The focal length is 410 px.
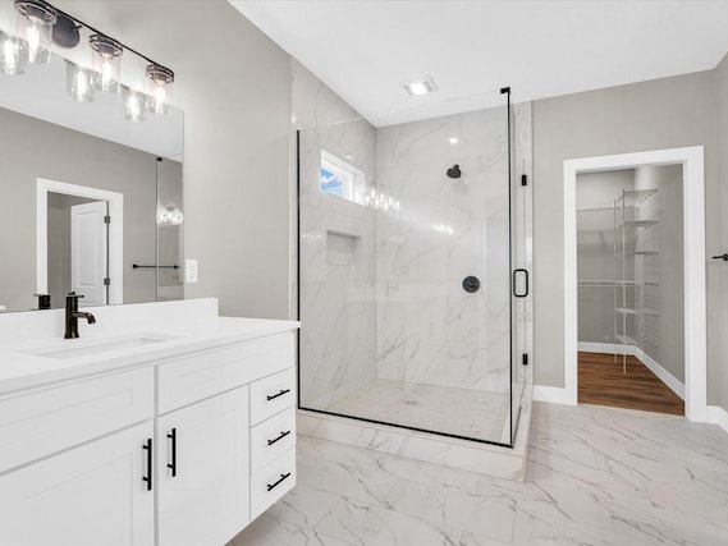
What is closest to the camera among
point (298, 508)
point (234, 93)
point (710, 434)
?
point (298, 508)

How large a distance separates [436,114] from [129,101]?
195 cm

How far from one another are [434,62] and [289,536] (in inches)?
115

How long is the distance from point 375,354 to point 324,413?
1.90 ft

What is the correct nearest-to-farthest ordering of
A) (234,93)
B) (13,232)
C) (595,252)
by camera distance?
(13,232)
(234,93)
(595,252)

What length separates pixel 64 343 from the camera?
4.29 ft

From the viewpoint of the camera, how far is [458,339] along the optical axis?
296 cm

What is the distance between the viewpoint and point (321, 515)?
179cm

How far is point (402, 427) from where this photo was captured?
246 cm

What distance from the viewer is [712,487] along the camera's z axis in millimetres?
2089

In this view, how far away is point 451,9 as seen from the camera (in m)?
2.31

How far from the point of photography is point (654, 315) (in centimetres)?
473

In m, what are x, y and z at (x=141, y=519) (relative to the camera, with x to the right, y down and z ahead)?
(-0.62, 0.68, 1.11)

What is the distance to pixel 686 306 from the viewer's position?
3.10 meters

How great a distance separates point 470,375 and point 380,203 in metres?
1.36

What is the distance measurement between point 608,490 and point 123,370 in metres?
2.23

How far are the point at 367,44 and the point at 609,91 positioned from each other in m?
2.03

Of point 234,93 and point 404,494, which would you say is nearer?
point 404,494

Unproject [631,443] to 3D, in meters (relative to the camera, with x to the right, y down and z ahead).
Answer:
(1.67, 1.06, 2.63)

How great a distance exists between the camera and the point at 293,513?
1.80 meters

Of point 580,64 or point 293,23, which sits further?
point 580,64

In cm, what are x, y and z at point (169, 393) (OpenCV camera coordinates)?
(-58, 36, 121)

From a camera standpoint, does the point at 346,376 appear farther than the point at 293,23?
Yes
